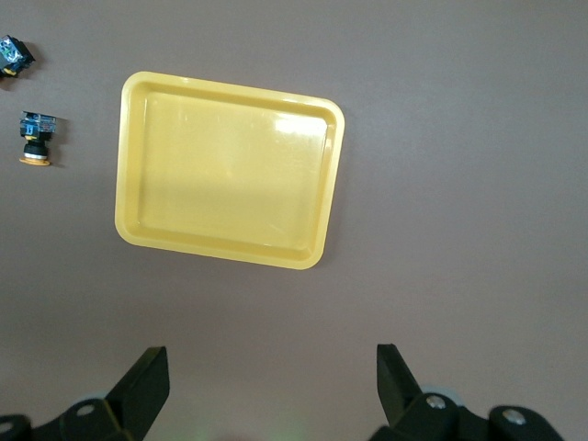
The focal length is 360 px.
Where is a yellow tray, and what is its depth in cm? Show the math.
Location: (230, 170)
Edge pixels: (117, 154), (334, 187)
Size in the image = sqrt((334 - 117)**2 + (187 - 154)**2) = 219 px
Actual size ~ 33.4 cm
Distance from the camera = focal length * actual size / size in the image = 360 * 33.4 / 219 = 54.9 cm
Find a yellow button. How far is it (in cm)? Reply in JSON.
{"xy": [37, 139], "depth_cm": 53.2}
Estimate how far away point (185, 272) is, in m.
0.599
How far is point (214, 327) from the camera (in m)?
0.616
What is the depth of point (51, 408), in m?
0.654
